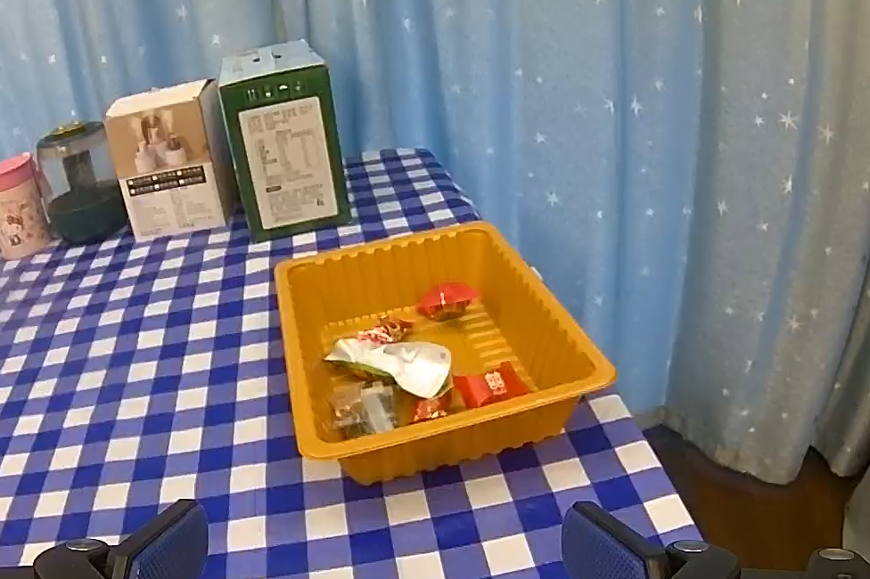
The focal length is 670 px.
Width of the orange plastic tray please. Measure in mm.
It measures about 212mm.
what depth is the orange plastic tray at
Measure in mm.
I'd say 626mm.
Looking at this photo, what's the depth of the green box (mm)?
About 704mm.
